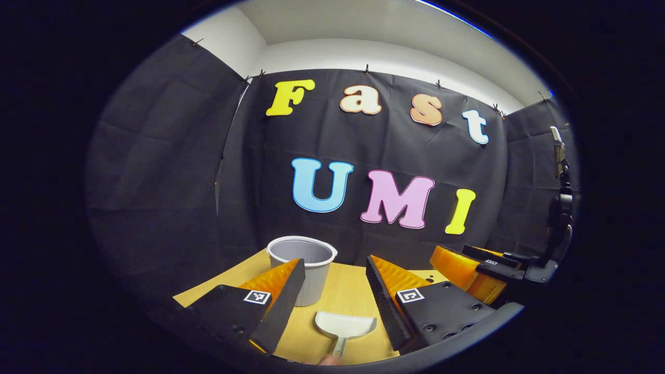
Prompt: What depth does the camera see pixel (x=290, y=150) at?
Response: Its depth is about 84.7 cm.

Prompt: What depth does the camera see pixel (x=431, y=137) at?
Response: Its depth is about 72.7 cm.

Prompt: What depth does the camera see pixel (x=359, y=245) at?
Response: Its depth is about 77.4 cm.

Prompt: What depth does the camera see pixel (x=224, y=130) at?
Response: Its depth is about 82.0 cm.

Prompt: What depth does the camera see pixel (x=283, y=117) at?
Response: Its depth is about 85.5 cm.

